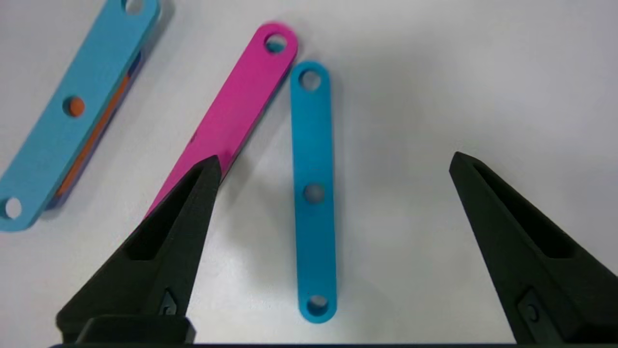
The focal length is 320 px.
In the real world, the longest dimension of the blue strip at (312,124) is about 12cm.
